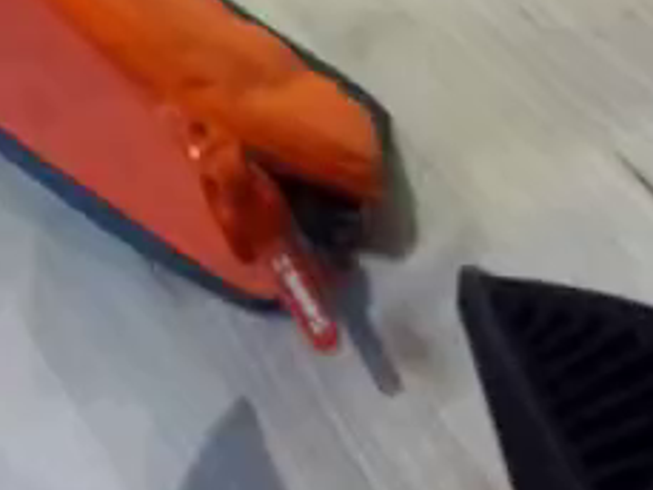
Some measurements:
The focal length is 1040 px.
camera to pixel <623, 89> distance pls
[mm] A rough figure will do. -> 328 mm
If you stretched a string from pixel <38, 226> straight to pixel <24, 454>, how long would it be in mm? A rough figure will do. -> 78 mm
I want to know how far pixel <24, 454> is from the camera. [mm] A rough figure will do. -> 337 mm
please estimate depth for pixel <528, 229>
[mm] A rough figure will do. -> 323 mm
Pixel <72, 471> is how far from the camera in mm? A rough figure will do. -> 332 mm
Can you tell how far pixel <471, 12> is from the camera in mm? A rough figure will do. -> 345 mm
